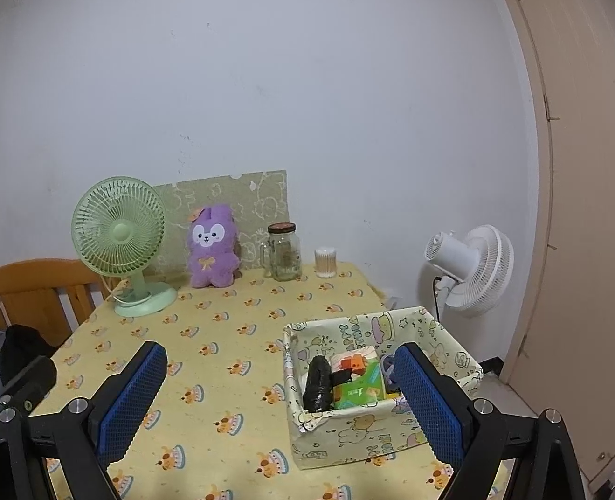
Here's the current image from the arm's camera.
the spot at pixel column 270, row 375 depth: 396 millimeters
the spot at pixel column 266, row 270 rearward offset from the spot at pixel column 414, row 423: 593 millimeters
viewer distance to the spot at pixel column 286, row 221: 828 millimeters
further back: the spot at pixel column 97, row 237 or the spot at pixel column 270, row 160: The spot at pixel column 270, row 160
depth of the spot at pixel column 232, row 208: 792 millimeters
